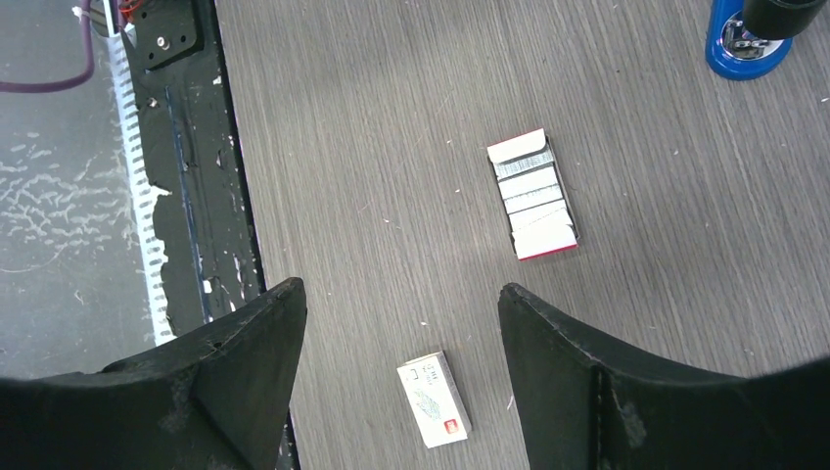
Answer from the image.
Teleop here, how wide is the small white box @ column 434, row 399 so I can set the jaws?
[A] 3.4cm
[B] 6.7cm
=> A
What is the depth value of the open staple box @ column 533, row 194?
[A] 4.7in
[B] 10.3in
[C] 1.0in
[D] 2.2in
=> B
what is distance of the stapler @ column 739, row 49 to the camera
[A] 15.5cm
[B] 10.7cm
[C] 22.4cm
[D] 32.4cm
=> C
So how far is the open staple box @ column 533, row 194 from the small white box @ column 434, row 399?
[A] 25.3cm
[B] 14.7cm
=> B
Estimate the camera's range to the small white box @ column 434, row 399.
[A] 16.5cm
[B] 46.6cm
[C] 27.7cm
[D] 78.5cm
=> C
